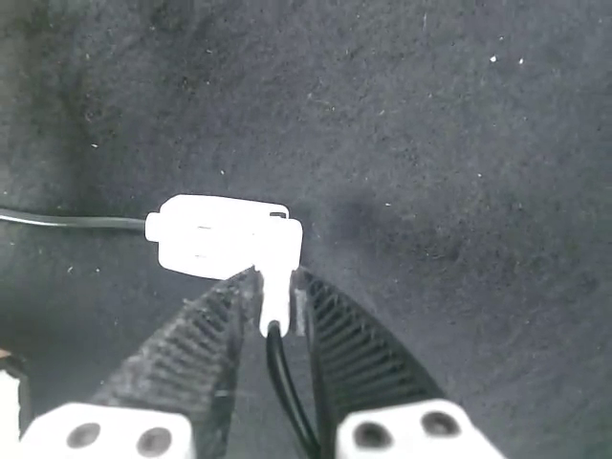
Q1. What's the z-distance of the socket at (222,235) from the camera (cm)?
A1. I'd say 16.4 cm.

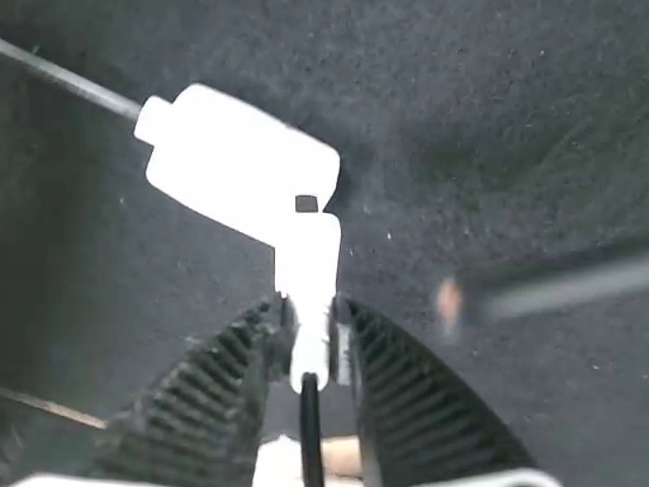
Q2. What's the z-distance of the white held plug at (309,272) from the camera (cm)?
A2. I'd say 13.3 cm.

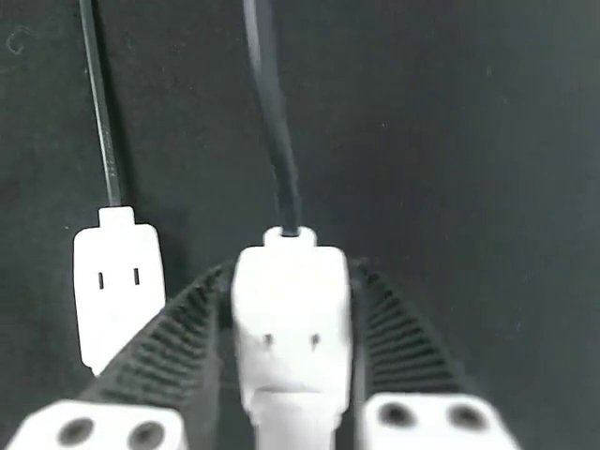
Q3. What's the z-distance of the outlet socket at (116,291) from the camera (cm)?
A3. I'd say 16.7 cm.

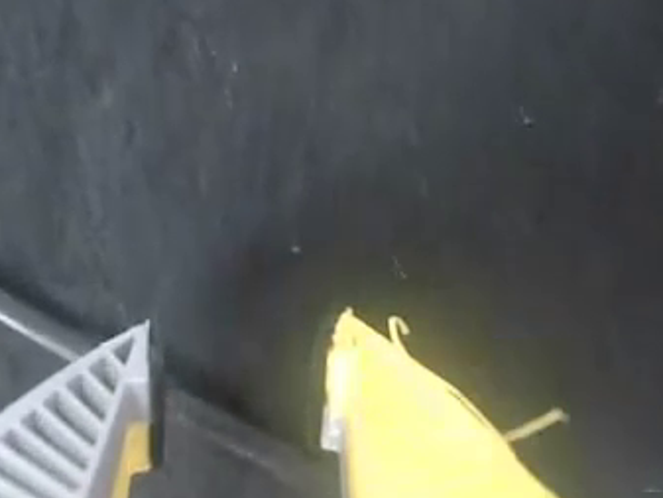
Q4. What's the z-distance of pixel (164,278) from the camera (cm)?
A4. I'd say 13.7 cm.

